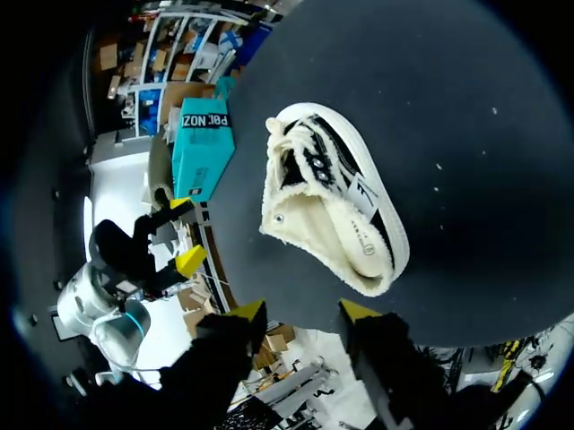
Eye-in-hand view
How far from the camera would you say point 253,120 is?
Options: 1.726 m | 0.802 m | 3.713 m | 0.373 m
0.373 m

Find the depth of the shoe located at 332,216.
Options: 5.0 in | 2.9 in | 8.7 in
8.7 in

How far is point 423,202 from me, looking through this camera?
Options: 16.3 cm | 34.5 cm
16.3 cm

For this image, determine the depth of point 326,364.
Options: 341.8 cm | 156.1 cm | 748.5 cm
156.1 cm

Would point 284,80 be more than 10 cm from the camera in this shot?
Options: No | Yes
Yes

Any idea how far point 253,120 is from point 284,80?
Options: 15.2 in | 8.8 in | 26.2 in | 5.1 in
5.1 in

